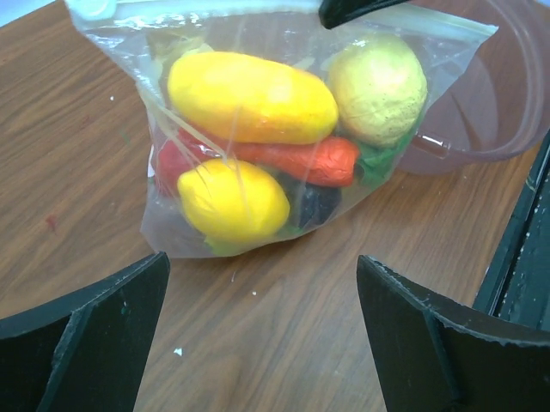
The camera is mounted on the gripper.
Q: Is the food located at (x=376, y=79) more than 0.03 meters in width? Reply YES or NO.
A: YES
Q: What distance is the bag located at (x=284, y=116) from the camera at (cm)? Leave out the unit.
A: 20.6
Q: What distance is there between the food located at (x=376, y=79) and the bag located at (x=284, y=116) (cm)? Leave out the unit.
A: 7.2
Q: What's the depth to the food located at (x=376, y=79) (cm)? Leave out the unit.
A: 22.4
